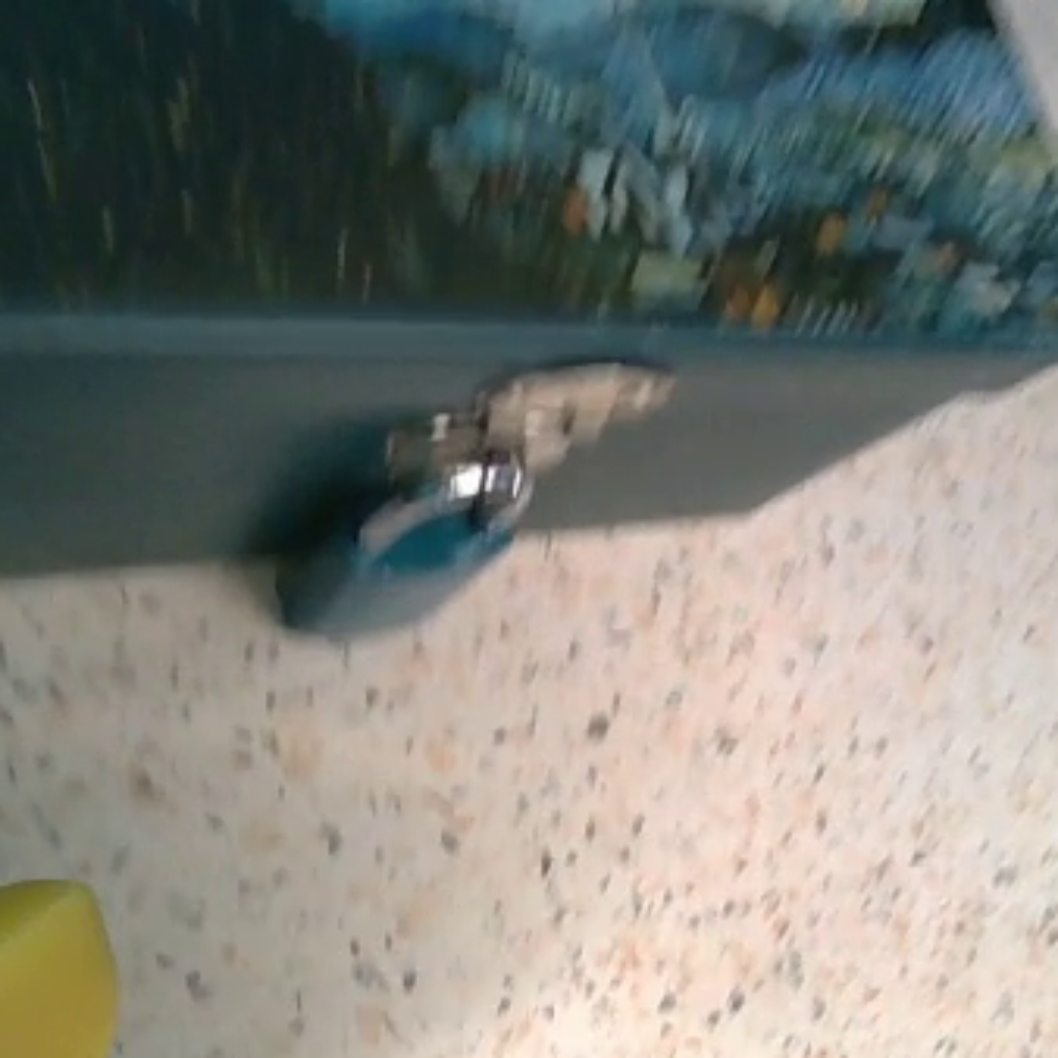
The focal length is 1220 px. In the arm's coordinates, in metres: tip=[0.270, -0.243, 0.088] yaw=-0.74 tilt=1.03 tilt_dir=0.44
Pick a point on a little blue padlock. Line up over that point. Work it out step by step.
Little blue padlock: at (417, 549)
Where the gripper would land: (292, 999)
Offset right in the picture: about 0.000 m
Offset up in the picture: about 0.052 m
Picture right, in the arm's axes = (cos(yaw), sin(yaw)) = (cos(-0.74), sin(-0.74)) = (0.738, -0.674)
Picture up, in the arm's axes = (-sin(yaw), cos(yaw)) = (0.674, 0.738)
Move = offset right * picture right + offset up * picture up = 0.000 * (0.738, -0.674) + 0.052 * (0.674, 0.738) = (0.035, 0.038) m
Goal = tip + move = (0.270, -0.243) + (0.035, 0.038) = (0.305, -0.205) m
Distance to move = sqrt(0.035^2 + 0.038^2) = 0.052 m
Lined up already (within 0.02 m)? 0.052 >= 0.02, so no
